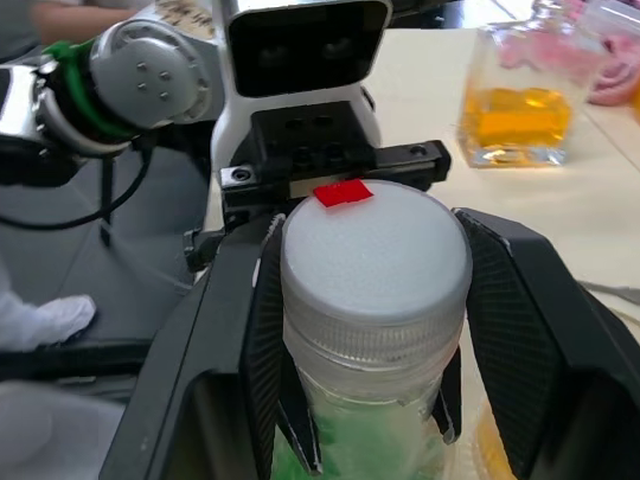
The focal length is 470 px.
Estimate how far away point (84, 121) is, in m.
0.248
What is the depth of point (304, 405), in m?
0.107
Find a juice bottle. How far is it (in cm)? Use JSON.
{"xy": [535, 66], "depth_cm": 37.8}
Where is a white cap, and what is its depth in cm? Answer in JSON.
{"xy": [377, 267], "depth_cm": 8.4}
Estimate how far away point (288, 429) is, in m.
0.107
